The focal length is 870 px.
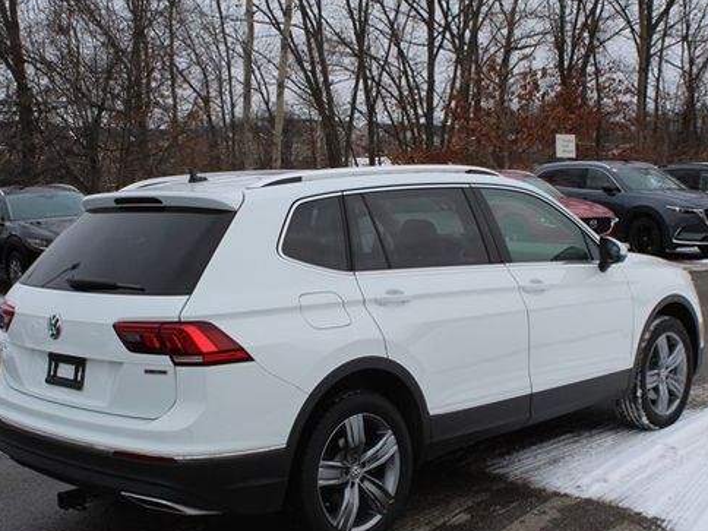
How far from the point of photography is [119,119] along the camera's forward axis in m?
25.1

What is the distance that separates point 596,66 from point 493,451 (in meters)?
32.0

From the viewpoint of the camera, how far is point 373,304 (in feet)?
12.7

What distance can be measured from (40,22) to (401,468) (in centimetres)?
2467

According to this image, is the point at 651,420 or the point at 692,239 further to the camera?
the point at 692,239

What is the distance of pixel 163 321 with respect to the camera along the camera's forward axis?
3.35m

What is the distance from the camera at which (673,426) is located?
18.4 ft

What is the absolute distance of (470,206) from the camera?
4.64m

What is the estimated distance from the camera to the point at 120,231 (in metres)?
3.89

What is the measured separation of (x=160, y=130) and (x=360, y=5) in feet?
39.1

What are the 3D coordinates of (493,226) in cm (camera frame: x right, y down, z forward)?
(74, -21, 469)

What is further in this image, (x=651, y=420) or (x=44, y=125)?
(x=44, y=125)

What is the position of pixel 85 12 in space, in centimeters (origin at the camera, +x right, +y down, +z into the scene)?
(-770, -725, 2501)

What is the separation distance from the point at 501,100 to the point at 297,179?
2610cm

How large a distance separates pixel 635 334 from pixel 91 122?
874 inches

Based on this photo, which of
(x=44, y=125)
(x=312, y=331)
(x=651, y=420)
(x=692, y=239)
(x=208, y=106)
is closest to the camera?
(x=312, y=331)

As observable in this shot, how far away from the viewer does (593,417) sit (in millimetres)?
5863

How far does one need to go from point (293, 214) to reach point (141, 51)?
2313cm

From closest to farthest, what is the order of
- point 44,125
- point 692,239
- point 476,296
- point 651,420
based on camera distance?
point 476,296 < point 651,420 < point 692,239 < point 44,125

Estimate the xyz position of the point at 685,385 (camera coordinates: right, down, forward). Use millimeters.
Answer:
(2170, 788, 5769)

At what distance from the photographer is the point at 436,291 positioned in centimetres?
416

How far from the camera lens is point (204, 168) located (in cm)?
3256

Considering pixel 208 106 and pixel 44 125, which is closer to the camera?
pixel 44 125
